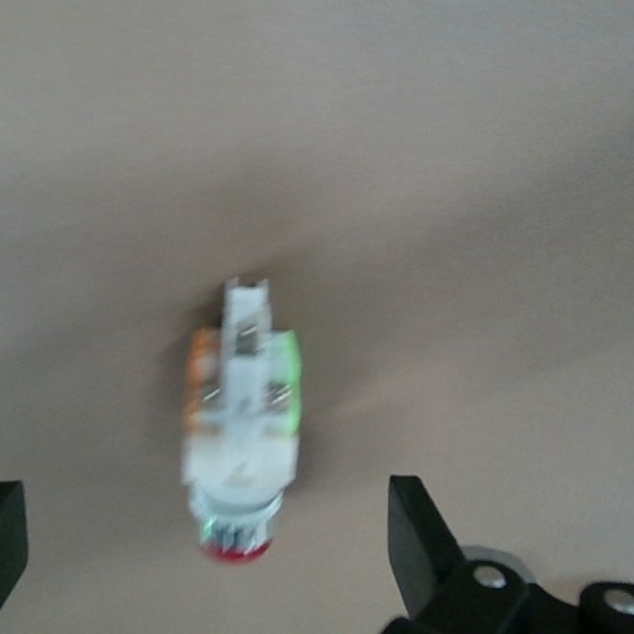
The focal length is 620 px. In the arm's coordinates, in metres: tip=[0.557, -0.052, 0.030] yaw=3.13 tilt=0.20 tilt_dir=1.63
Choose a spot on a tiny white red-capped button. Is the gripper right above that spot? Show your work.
Tiny white red-capped button: pixel (240, 430)
Where the gripper would land: (211, 472)
Offset right in the picture ≈ 0.008 m
Offset up in the picture ≈ 0.012 m
Picture right, in the arm's axes = (cos(yaw), sin(yaw)) = (cos(3.13), sin(3.13)) = (-1.000, 0.012)
Picture up, in the arm's axes = (-sin(yaw), cos(yaw)) = (-0.012, -1.000)
Move = offset right * picture right + offset up * picture up = 0.008 * (-1.000, 0.012) + 0.012 * (-0.012, -1.000) = (-0.008, -0.012) m
New position = tip + move = (0.557, -0.052) + (-0.008, -0.012) = (0.549, -0.064) m
Length of the move = sqrt((-0.008)^2 + (-0.012)^2) = 0.014 m
Lined up (within 0.02 m)? 0.014 < 0.02, so yes
